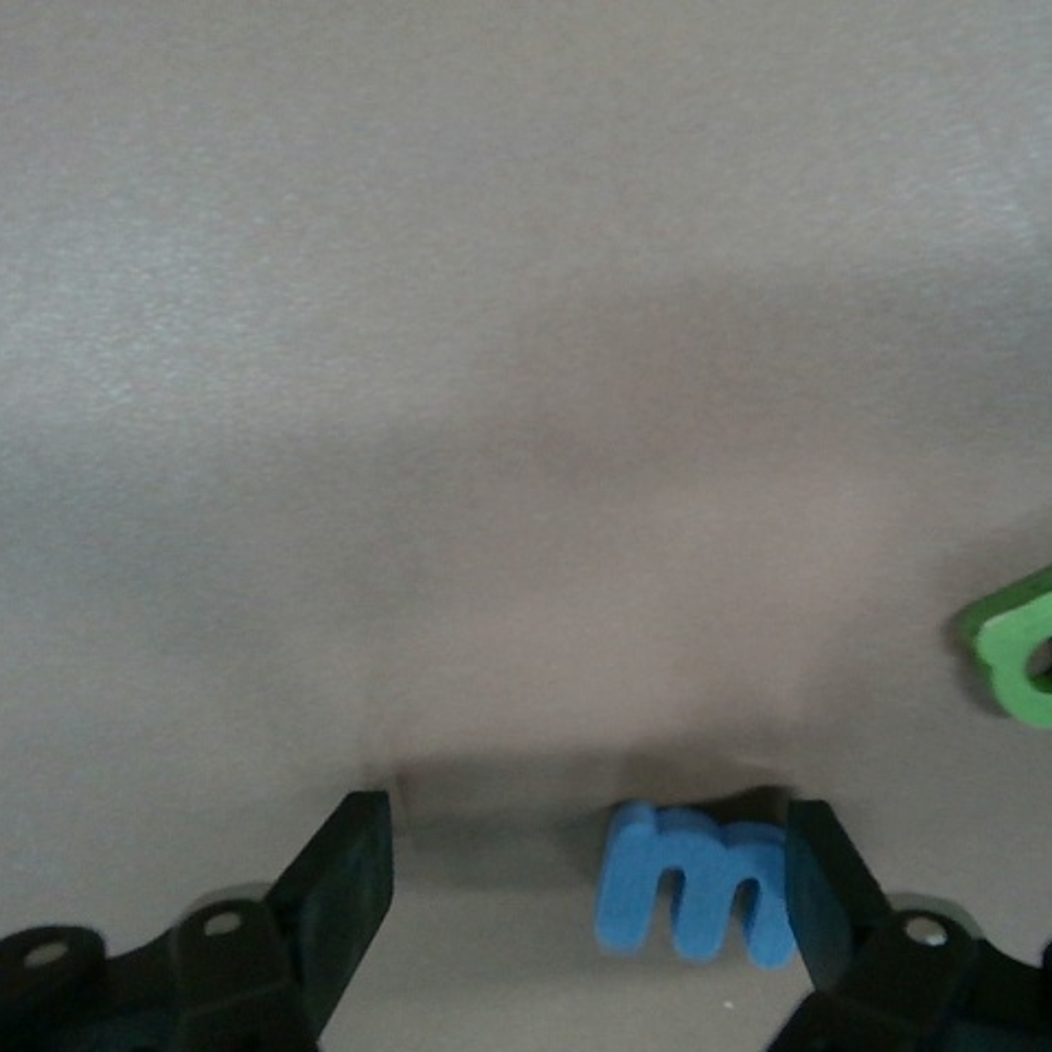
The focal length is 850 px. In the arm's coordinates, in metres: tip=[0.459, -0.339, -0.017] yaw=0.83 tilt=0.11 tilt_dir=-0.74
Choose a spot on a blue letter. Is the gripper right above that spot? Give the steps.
Blue letter: at (693, 882)
Spot straight below the gripper: (589, 856)
Error right in the picture: about 0.019 m
Error up in the picture: about 0.006 m (measured in the arm's xy plane; from this camera angle, the point appears below the landing spot)
Picture right, in the arm's axes = (cos(yaw), sin(yaw)) = (cos(0.83), sin(0.83)) = (0.675, 0.738)
Picture up, in the arm's axes = (-sin(yaw), cos(yaw)) = (-0.738, 0.675)
Move = error right * picture right + error up * picture up = 0.019 * (0.675, 0.738) + 0.006 * (-0.738, 0.675) = (0.008, 0.018) m
Goal = tip + move = (0.459, -0.339) + (0.008, 0.018) = (0.467, -0.321) m
Length of the move = sqrt(0.008^2 + 0.018^2) = 0.01970 m
Lined up (within 0.02 m)? 0.01970 < 0.02, so yes
